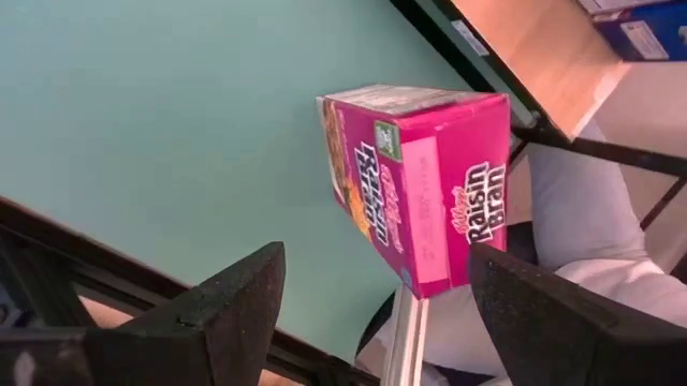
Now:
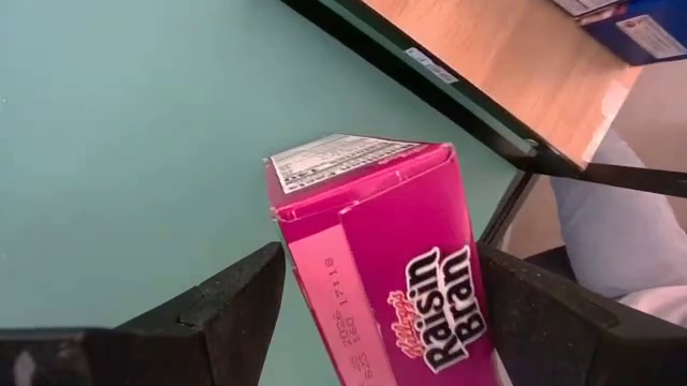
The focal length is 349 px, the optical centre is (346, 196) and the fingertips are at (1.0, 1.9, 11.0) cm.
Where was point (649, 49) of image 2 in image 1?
[640, 50]
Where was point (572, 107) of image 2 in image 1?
[572, 90]
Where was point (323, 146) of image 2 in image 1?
[380, 91]
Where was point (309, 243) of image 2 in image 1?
[414, 145]
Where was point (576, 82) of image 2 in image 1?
[579, 69]
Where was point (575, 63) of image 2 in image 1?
[581, 54]
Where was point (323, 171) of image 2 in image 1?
[406, 104]
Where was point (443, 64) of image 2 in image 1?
[481, 38]
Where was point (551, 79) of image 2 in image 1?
[560, 64]
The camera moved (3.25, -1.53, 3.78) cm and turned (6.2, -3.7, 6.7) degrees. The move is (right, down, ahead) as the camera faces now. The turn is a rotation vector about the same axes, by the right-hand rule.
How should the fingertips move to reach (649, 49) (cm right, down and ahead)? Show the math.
Match in image 1: (640, 50)
Lens distortion: small
Without the rotation = (640, 50) rotated by (-6.2, 3.7, -6.7) degrees = (649, 51)
Shift in y = 51 − 49 = 2 px, too small to triangulate
Depth ≈ 16.1 cm
Right of the camera ≈ 14.2 cm
Down from the camera ≈ -6.9 cm
Offset = (right, down, depth) − fingertips = (14.2, -6.9, 16.1) − (1.0, 1.9, 11.0) = (13.2, -8.8, 5.1) cm
Is that point where the fingertips would close? no
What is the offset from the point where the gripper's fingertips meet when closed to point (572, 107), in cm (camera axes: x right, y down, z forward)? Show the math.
Match in image 1: (572, 90)
Lens distortion: small
Without the rotation = (572, 90) rotated by (-6.2, 3.7, -6.7) degrees = (585, 99)
Shift in x = 585 − 572 = 13 px
Pixels from centre = 585 − 346 = 239 px
Depth = (focal length × move right − pixels from centre × move ahead) / shift = (349 × 3.25 − 239 × 3.78) / 13 = (1134.25 − 903.42) / 13 = 230.83 / 13 = 17.8 cm
Right of the camera ≈ 11.7 cm
Down from the camera ≈ -4.6 cm
Offset = (right, down, depth) − fingertips = (11.7, -4.6, 17.8) − (1.0, 1.9, 11.0) = (10.7, -6.5, 6.8) cm
Is that point where the fingertips would close? no
